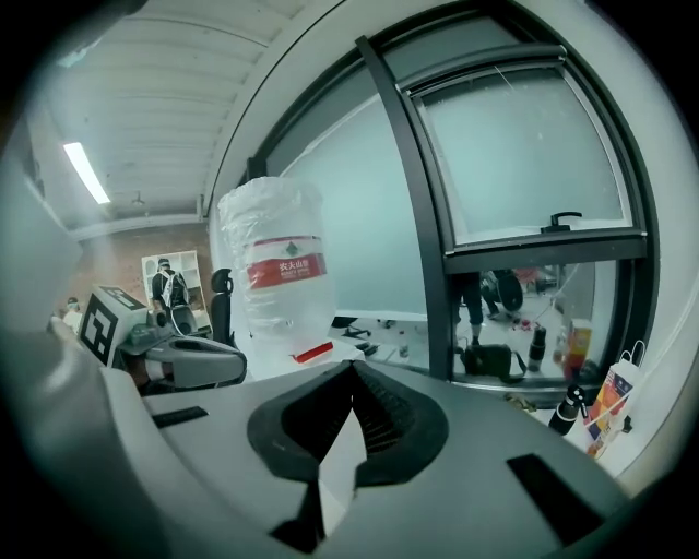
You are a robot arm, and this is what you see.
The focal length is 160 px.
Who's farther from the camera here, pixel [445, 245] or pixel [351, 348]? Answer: pixel [445, 245]
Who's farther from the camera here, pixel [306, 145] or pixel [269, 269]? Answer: pixel [306, 145]
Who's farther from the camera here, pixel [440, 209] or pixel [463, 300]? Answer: pixel [463, 300]
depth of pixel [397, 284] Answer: 30.7 in
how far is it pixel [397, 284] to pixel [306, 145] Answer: 50.2 in
